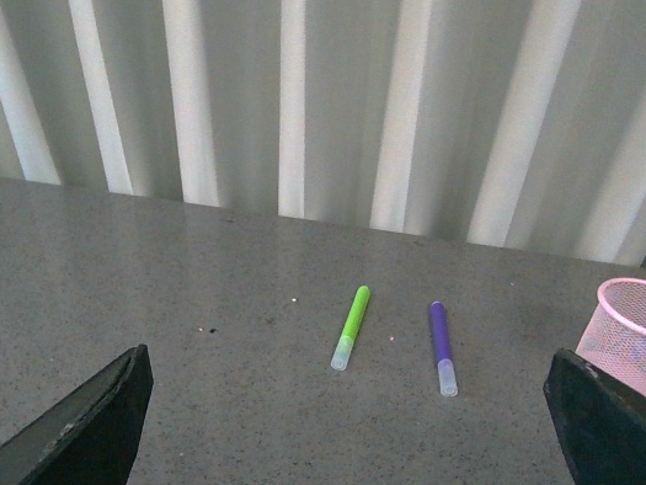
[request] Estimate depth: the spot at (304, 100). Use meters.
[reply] 0.644
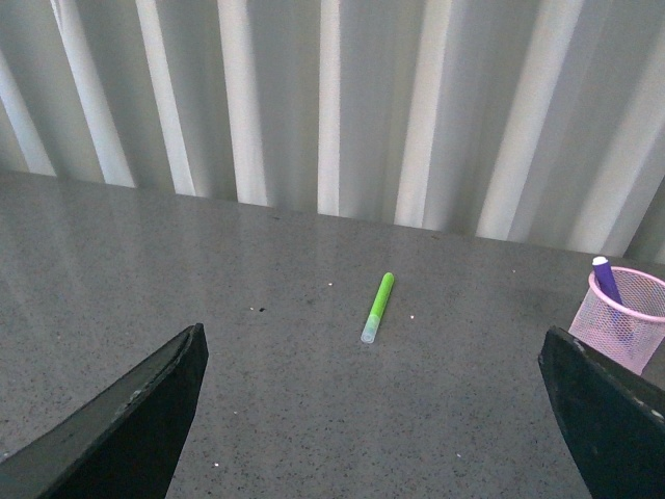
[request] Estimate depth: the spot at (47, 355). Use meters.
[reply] 0.447
